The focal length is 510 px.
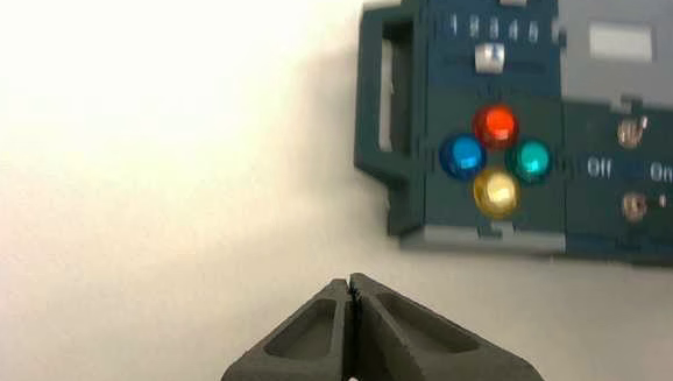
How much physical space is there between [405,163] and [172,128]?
0.198 meters

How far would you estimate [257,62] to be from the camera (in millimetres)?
437

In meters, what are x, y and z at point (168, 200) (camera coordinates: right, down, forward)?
(-0.136, 0.009, 0.403)

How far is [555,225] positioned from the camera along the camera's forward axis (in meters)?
0.348

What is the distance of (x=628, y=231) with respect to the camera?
35.3 cm

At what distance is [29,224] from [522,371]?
41.1 centimetres

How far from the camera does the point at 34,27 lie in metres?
0.421

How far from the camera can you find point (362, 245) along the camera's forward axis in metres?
0.414

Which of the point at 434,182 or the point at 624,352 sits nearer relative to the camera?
the point at 434,182

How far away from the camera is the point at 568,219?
0.350 metres

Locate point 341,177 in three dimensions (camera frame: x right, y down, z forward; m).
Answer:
(0.004, -0.010, 0.425)

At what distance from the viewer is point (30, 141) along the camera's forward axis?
40.1 centimetres

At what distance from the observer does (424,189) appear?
344 millimetres

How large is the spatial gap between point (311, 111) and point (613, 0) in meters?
0.245

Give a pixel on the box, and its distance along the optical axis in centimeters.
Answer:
[628, 80], 37.8 centimeters

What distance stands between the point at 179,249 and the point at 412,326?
0.327 meters
